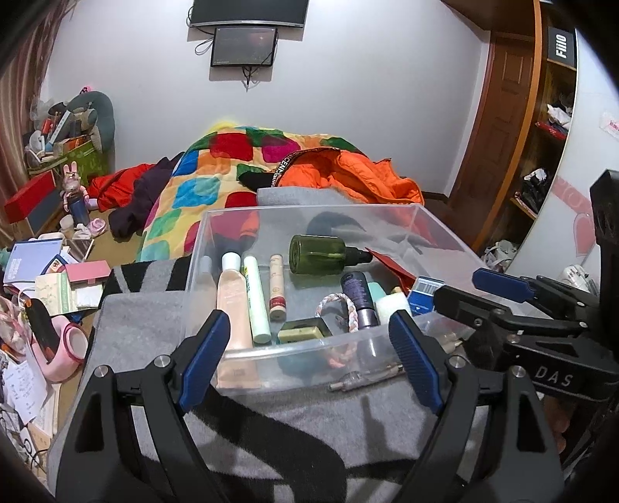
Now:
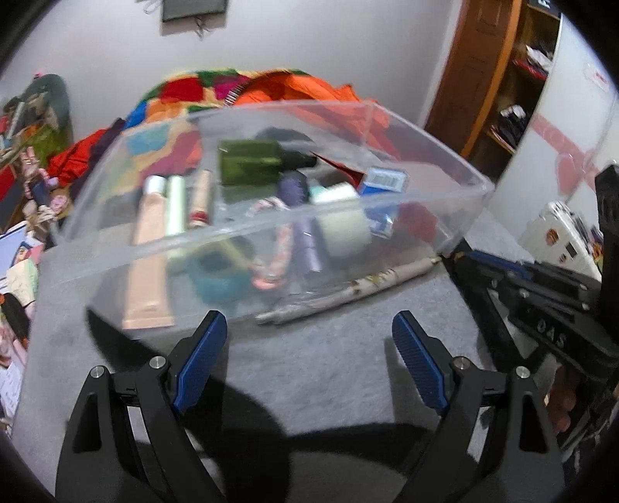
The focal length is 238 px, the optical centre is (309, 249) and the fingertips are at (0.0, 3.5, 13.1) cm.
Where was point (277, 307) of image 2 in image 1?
[345, 379]
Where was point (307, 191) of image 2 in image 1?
[367, 289]
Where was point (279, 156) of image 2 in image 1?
[342, 252]
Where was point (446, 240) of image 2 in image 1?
[466, 329]
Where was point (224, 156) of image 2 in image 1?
[298, 248]
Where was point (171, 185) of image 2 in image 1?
[247, 264]
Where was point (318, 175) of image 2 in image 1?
[371, 267]
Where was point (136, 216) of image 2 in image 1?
[217, 289]
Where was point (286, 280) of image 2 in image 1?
[352, 361]
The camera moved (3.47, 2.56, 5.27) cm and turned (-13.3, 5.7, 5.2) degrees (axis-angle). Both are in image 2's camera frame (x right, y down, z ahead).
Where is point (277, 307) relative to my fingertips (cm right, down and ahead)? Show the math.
Match in image 1: (345, 379)
Lens distortion: too large to triangulate
Depth: about 13.1 cm
Right of the camera = (x - centre x) * depth / focal length = (277 - 309) * 13.1 / 238 = -1.8 cm
Down from the camera = (y - centre y) * depth / focal length = (307 - 249) * 13.1 / 238 = 3.2 cm
From the fingertips = (right, down, depth) - fingertips = (-1.8, 3.2, 13.1) - (0.0, 3.5, 13.1) = (-1.8, -0.3, 0.0) cm
Would closing now pinch that exact spot? yes
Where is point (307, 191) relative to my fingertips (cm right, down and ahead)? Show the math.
Match in image 1: (367, 289)
Lens distortion: too large to triangulate
Depth: about 17.3 cm
Right of the camera = (x - centre x) * depth / focal length = (307 - 309) * 17.3 / 238 = -0.1 cm
Down from the camera = (y - centre y) * depth / focal length = (191 - 249) * 17.3 / 238 = -4.2 cm
From the fingertips = (right, down, depth) - fingertips = (-0.1, -4.2, 17.3) - (0.0, 3.5, 13.1) = (-0.1, -7.7, 4.2) cm
Would closing now pinch that exact spot? no
